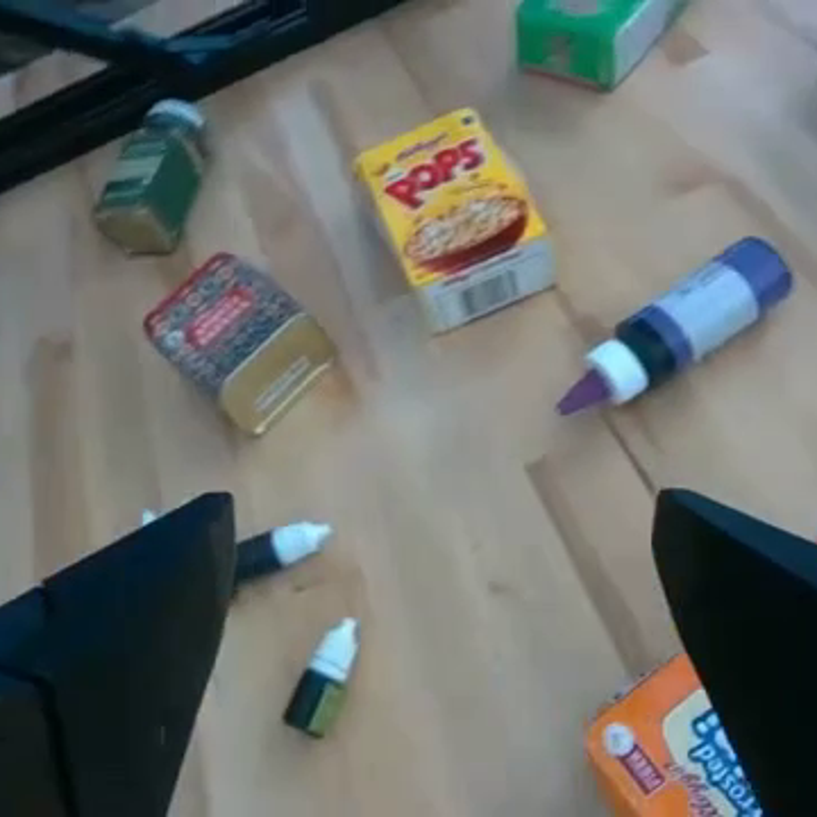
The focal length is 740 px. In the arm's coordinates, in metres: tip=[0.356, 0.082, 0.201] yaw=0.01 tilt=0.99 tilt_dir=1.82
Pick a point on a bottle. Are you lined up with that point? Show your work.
Bottle: at (731, 291)
Spot straight below the gripper: (597, 735)
Gap right in the image ~ 0.084 m
Gap up in the image ~ 0.177 m
Image right, in the arm's axes = (cos(yaw), sin(yaw)) = (cos(0.01), sin(0.01)) = (1.000, 0.010)
Image up, in the arm's axes = (-sin(yaw), cos(yaw)) = (-0.010, 1.000)
Move = gap right * image right + gap up * image up = 0.084 * (1.000, 0.010) + 0.177 * (-0.010, 1.000) = (0.082, 0.178) m
Goal = tip + move = (0.356, 0.082) + (0.082, 0.178) = (0.438, 0.260) m
Distance to move = sqrt(0.082**2 + 0.178**2) = 0.196 m
Lined up (within 0.02 m)? 0.196 >= 0.02, so no
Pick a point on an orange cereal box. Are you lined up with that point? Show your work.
Orange cereal box: at (459, 219)
Spot straight below the gripper: (597, 735)
Gap right in the image ~ -0.032 m
Gap up in the image ~ 0.243 m
Image right, in the arm's axes = (cos(yaw), sin(yaw)) = (cos(0.01), sin(0.01)) = (1.000, 0.010)
Image up, in the arm's axes = (-sin(yaw), cos(yaw)) = (-0.010, 1.000)
Move = gap right * image right + gap up * image up = -0.032 * (1.000, 0.010) + 0.243 * (-0.010, 1.000) = (-0.034, 0.243) m
Goal = tip + move = (0.356, 0.082) + (-0.034, 0.243) = (0.322, 0.325) m
Distance to move = sqrt((-0.034)**2 + 0.243**2) = 0.245 m
Lined up (within 0.02 m)? 0.245 >= 0.02, so no
